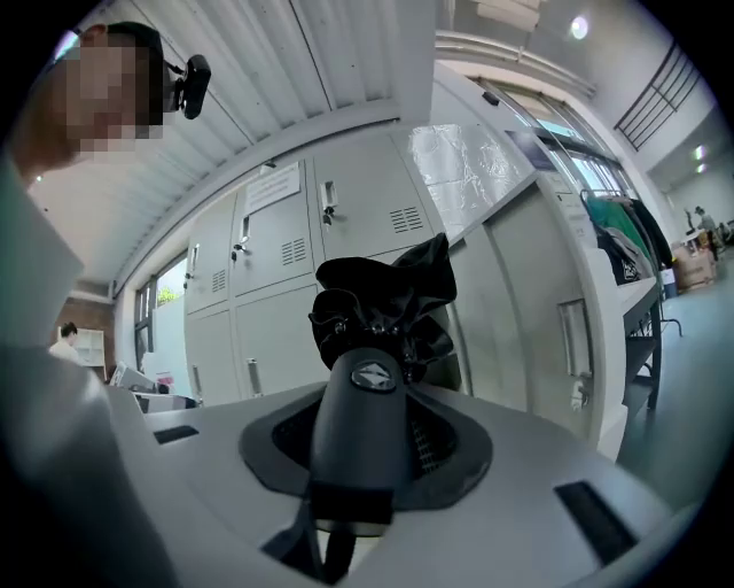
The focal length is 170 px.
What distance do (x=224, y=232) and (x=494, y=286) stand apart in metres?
0.770

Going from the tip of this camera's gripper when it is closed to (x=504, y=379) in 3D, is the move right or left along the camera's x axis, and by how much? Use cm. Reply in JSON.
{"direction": "right", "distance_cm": 23.0}

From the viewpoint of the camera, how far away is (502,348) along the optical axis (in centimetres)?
22.6

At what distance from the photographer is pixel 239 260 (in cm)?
45.2

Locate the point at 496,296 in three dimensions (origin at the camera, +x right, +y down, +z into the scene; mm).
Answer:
(197, 7, 231)

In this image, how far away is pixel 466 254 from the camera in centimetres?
27.8

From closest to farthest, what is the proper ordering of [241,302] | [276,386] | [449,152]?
[276,386] < [241,302] < [449,152]

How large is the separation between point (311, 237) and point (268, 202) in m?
0.225

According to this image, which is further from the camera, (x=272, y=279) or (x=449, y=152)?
(x=449, y=152)

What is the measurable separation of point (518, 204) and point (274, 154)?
165.2cm

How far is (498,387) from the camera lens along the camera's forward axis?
233 millimetres

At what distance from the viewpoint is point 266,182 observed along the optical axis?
49.3 centimetres

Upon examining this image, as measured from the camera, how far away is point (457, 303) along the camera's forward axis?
332 millimetres

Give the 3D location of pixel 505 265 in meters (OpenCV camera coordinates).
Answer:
(0.200, -0.039, 0.212)

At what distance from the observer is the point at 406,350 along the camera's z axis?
0.346ft

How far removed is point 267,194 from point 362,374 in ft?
2.053

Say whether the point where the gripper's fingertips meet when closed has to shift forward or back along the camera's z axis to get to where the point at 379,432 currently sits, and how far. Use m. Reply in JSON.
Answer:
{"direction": "back", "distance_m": 0.045}

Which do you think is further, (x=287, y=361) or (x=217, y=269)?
(x=217, y=269)

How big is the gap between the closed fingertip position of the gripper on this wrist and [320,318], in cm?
4.3

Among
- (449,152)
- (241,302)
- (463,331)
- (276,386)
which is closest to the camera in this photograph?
(463,331)

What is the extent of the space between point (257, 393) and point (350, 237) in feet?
1.542

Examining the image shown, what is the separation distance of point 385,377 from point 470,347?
0.970ft

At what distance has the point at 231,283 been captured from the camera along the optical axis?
17.45 inches

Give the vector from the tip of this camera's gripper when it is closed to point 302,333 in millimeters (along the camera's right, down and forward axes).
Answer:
(-145, 42, 275)

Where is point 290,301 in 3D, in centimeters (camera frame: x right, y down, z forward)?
(-18.7, 2.2, 40.0)

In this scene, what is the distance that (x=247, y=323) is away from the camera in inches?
16.15

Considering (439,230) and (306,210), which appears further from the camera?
(306,210)
